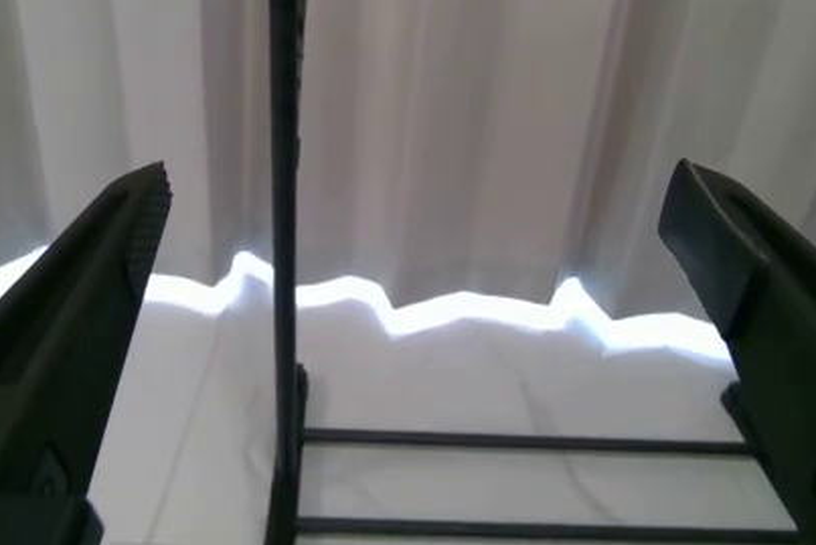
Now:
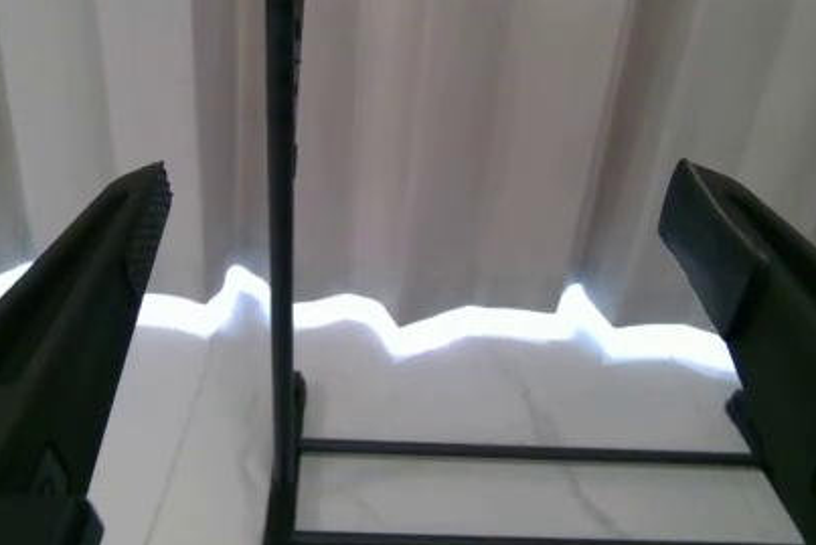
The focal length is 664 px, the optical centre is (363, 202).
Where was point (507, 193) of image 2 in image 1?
[504, 188]
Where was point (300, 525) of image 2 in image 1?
[302, 512]
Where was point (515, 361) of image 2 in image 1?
[513, 353]
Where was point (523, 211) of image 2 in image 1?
[520, 206]
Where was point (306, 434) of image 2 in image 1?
[308, 425]
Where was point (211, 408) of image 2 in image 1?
[215, 399]
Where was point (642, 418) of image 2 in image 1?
[638, 408]
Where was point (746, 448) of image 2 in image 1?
[740, 438]
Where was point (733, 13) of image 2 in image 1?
[724, 10]
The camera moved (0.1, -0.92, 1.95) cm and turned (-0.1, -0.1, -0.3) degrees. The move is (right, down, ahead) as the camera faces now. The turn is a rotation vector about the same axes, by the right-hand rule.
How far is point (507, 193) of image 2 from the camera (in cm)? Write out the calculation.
Same point in image 1: (504, 188)
Lens distortion: small
Corrected for the turn = (504, 188) rotated by (0.1, 0.1, 0.3) degrees = (505, 188)
Disparity in y = 188 - 193 = -5 px, too small to triangulate
Depth by eye ≈ 101.9 cm
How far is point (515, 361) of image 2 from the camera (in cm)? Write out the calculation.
Same point in image 1: (513, 353)
Lens distortion: small
Corrected for the turn = (513, 353) rotated by (0.1, 0.1, 0.3) degrees = (513, 353)
Disparity in y = 353 - 361 = -8 px, too small to triangulate
Depth by eye ≈ 109.7 cm
